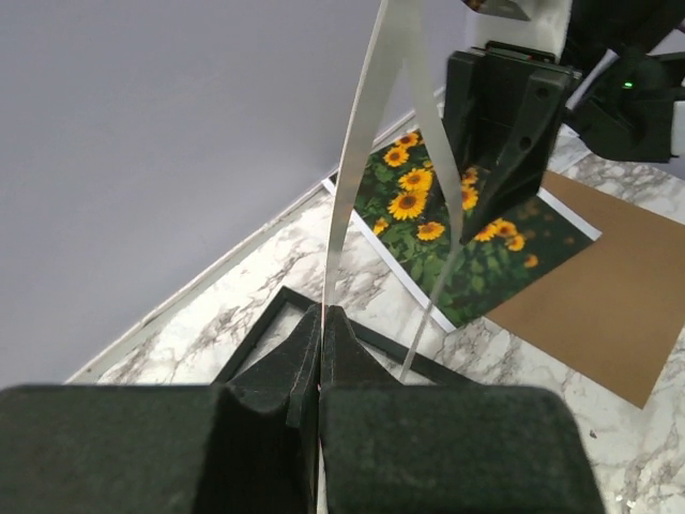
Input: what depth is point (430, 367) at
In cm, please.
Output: 58.2 centimetres
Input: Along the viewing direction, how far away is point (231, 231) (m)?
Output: 0.738 metres
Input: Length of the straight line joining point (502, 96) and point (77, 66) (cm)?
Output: 43.1 centimetres
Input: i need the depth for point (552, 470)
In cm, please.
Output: 2.9 centimetres
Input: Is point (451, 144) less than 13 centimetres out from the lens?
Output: no
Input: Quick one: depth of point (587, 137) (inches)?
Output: 13.4 inches
